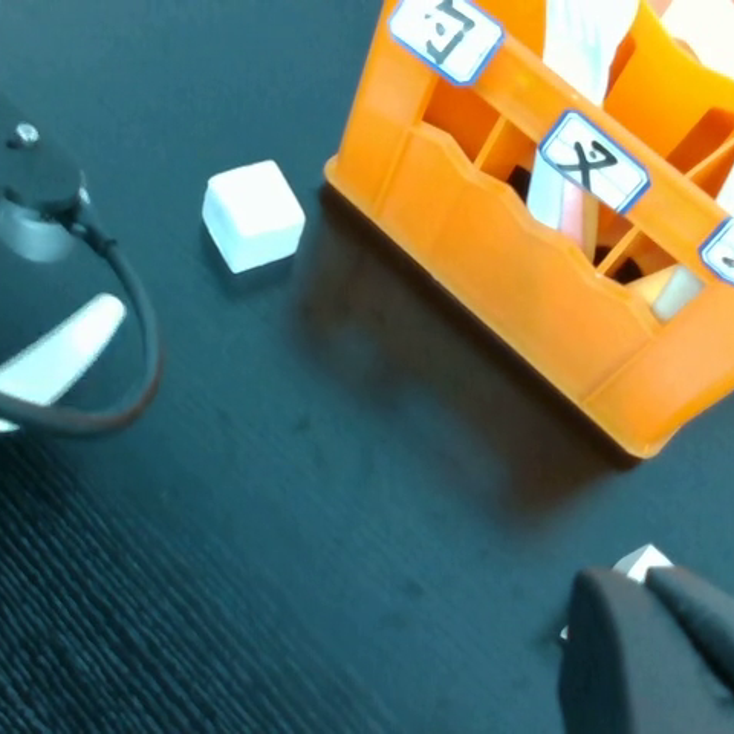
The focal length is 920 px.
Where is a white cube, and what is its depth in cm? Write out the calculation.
Pixel: (253, 214)
Edge pixels: (233, 170), (272, 263)
Apparent size = √((272 - 233)² + (263 - 170)²) = 101 px
True size ≈ 4.5 cm
Depth = focal length × true size / apparent size = 920 × 4.5 / 101 = 41.0 cm
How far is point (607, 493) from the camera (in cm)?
40.4
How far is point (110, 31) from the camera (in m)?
0.465
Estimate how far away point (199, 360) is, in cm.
39.9
